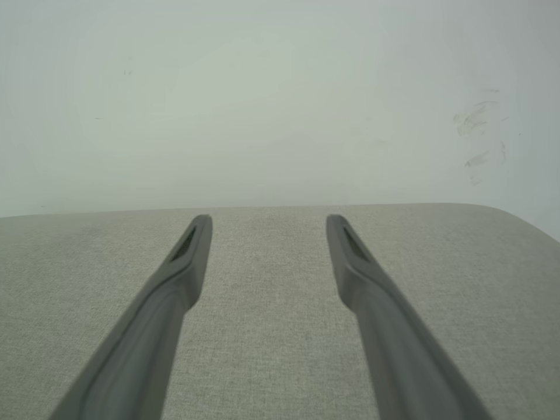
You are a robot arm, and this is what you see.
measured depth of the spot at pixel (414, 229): 41 cm
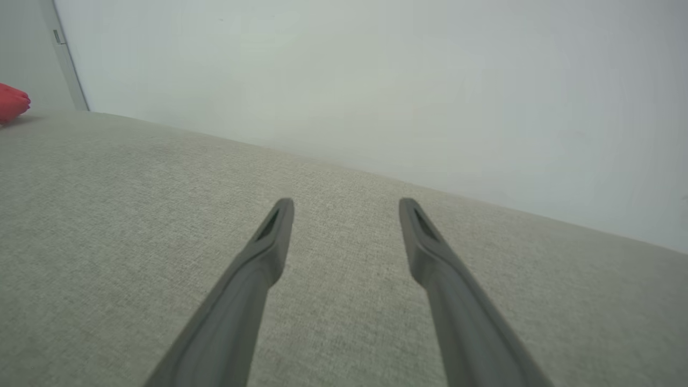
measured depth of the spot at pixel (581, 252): 23 cm
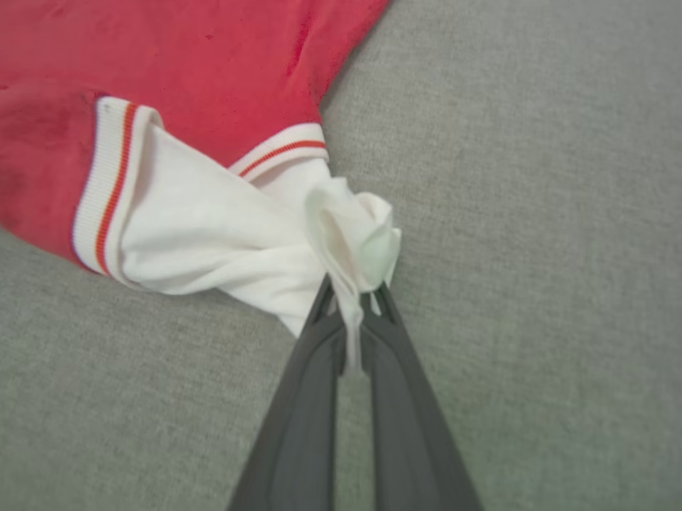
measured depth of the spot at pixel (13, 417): 12 cm
